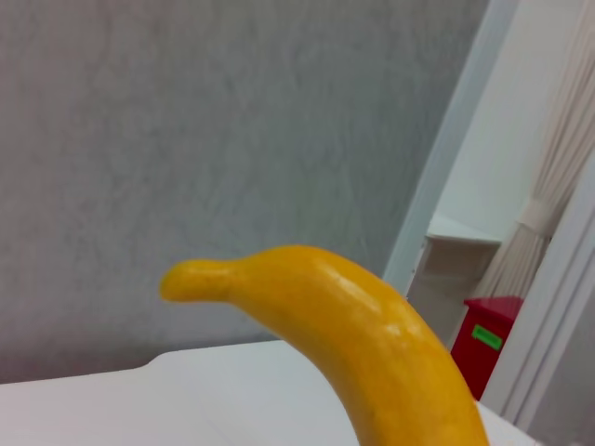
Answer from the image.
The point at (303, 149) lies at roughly 67.1 cm from the camera.
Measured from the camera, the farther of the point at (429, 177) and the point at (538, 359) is the point at (538, 359).
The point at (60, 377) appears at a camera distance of 59.0 cm.
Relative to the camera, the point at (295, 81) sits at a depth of 62.4 cm.
